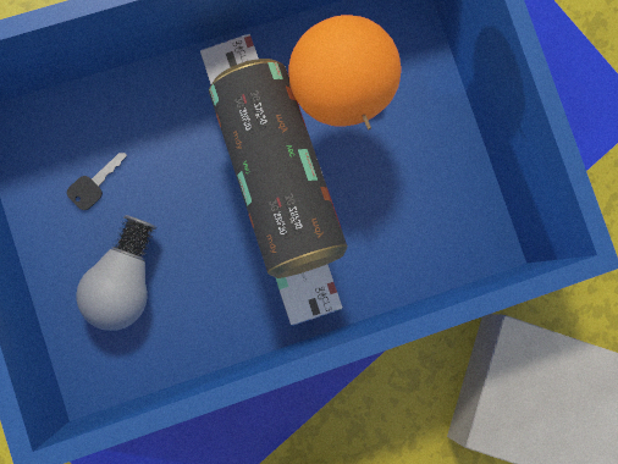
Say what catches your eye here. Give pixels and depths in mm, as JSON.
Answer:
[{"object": "key", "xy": [92, 184], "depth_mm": 591}, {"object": "can", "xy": [276, 169], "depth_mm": 499}, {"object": "bulb", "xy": [117, 280], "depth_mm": 548}]

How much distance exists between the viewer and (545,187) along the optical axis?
1.806 feet

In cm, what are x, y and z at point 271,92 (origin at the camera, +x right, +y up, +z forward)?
(-2.3, 8.8, 51.0)

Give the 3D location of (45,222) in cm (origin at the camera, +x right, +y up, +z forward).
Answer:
(-19.1, 0.7, 58.9)

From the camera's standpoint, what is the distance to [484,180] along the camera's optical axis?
2.060 ft

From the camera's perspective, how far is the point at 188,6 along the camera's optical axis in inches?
20.90

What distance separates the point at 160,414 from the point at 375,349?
0.132 m

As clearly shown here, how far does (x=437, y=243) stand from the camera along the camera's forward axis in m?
0.620

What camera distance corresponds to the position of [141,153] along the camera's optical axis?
0.601m

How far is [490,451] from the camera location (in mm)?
567

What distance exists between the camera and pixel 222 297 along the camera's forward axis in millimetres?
599

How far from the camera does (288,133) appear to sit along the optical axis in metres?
0.506
